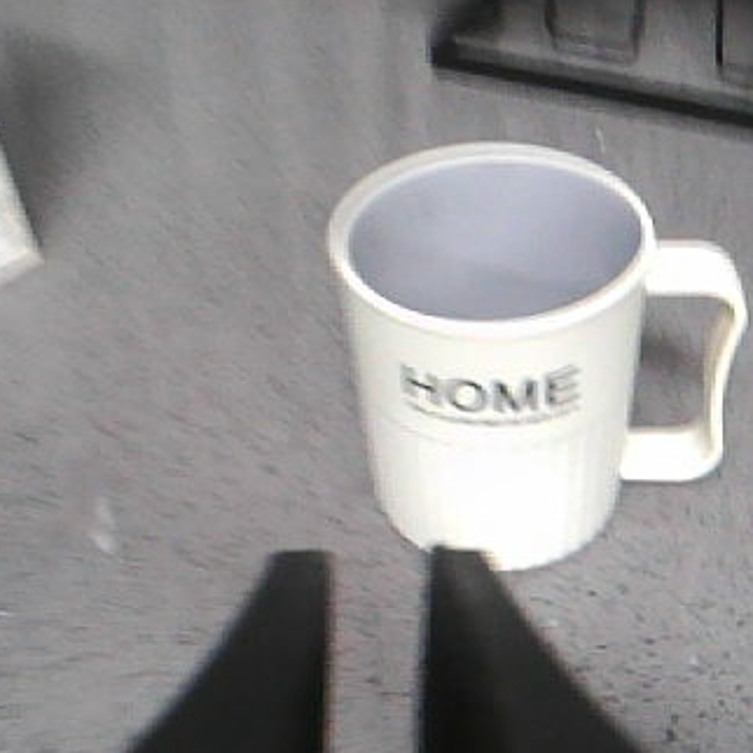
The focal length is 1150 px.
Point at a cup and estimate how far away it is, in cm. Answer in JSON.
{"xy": [499, 265], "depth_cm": 35.0}
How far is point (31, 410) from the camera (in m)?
0.42
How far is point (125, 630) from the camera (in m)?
0.34
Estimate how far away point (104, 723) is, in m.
0.32
